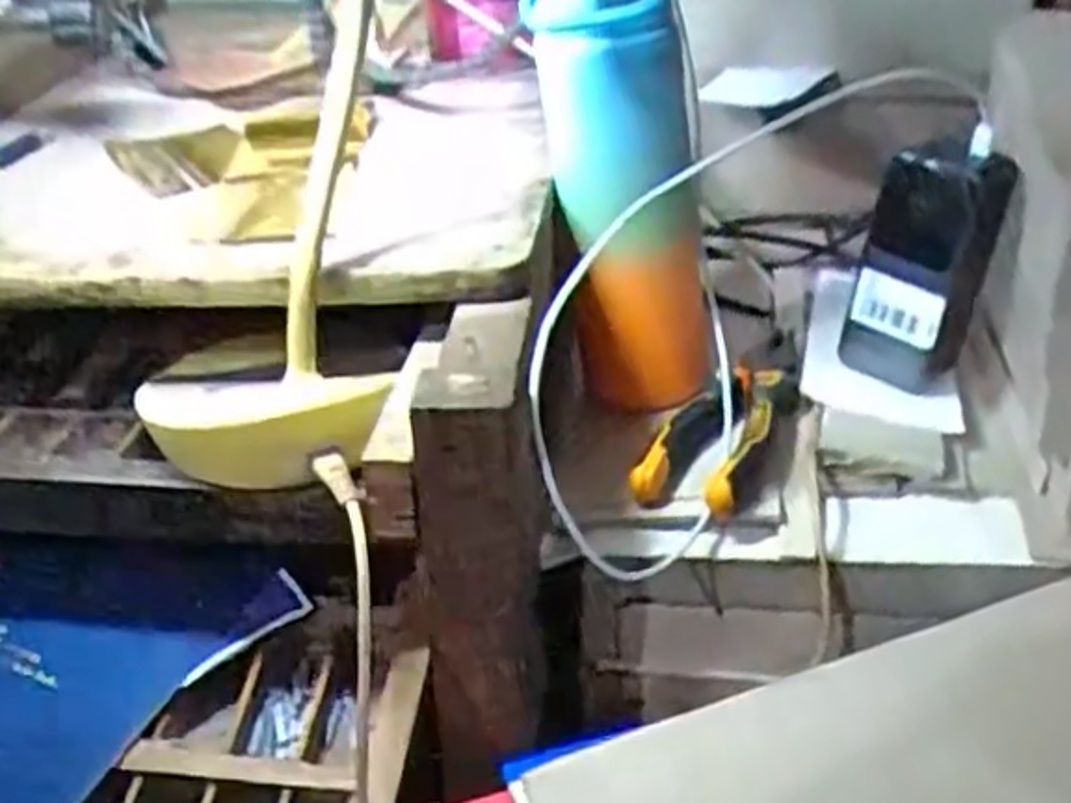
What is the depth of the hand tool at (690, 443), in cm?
59.2
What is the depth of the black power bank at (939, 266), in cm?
61.2
